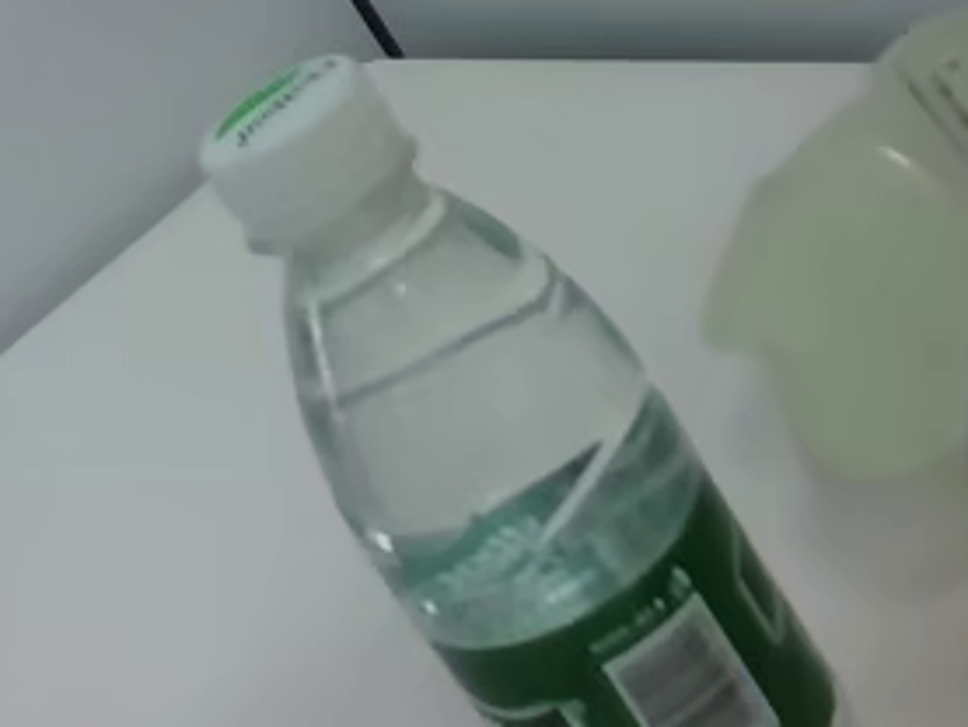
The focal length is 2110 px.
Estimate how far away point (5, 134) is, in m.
0.894
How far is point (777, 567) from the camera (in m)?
0.477
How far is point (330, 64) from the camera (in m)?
0.353
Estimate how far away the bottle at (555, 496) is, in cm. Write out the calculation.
True span ≈ 5.8 cm
Edge pixels: (396, 603), (676, 417)
Span in pixels = √((676 - 396)² + (603 - 417)²) = 336 px
Depth = focal length × true span / span in pixels = 2110 × 5.8 / 336 = 36.4 cm
